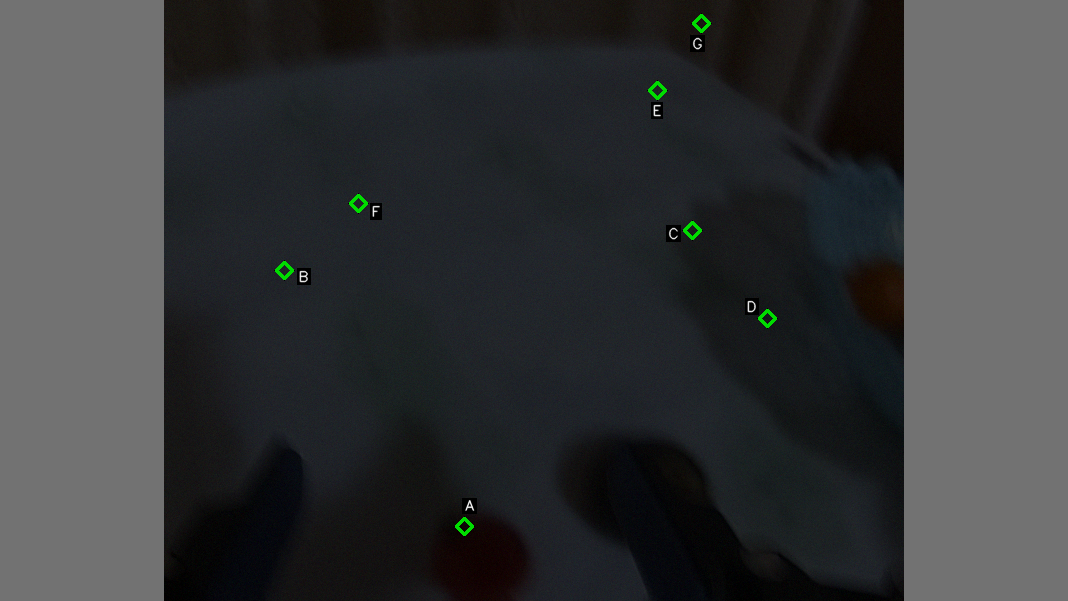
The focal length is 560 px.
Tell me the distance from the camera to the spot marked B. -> Roughly 23.8 centimetres
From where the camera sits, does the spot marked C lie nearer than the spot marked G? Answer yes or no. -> Yes
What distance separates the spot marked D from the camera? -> Roughly 26.3 centimetres
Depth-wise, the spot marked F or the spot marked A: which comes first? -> The spot marked A
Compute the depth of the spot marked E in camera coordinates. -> Roughly 44.2 centimetres
